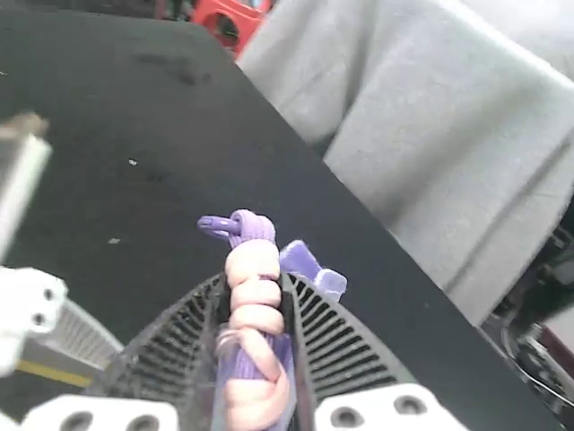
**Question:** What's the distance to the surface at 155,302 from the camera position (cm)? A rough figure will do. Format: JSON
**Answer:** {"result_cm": 34}

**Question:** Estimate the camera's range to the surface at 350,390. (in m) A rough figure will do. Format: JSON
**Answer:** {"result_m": 0.08}

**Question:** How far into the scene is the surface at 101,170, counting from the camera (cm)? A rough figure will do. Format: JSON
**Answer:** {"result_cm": 40}

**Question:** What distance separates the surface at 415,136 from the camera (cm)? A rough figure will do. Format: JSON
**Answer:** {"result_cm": 54}

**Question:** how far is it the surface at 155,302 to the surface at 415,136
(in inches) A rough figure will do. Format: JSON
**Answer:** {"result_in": 15}

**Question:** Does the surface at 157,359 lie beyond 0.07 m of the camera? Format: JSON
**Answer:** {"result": true}

